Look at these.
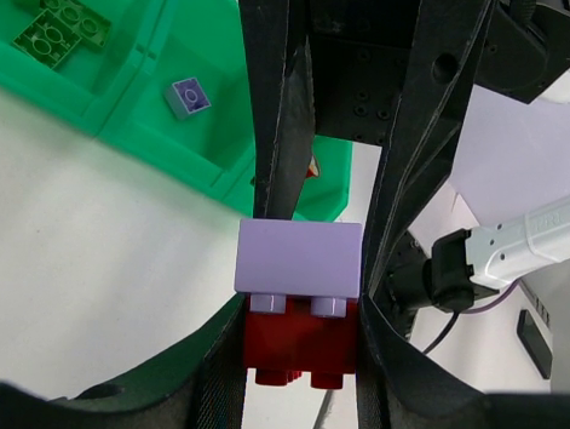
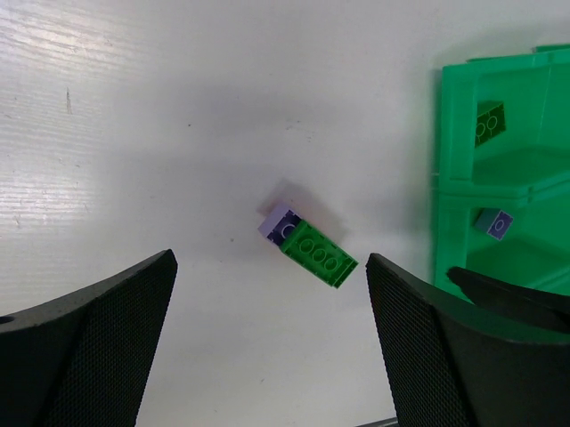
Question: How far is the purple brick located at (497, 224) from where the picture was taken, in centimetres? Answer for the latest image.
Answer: 40.1 cm

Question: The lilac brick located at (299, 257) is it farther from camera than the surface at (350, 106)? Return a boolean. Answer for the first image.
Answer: false

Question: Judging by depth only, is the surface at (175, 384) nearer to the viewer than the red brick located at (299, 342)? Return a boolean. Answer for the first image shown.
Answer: true

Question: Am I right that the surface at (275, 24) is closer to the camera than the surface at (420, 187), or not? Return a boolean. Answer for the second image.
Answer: true

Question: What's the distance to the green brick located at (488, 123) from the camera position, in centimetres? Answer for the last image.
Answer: 34.7 cm

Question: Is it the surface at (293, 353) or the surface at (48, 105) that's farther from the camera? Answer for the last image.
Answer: the surface at (293, 353)

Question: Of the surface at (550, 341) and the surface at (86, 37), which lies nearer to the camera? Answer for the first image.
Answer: the surface at (86, 37)

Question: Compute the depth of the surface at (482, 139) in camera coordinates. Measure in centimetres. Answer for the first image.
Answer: 75.6 cm

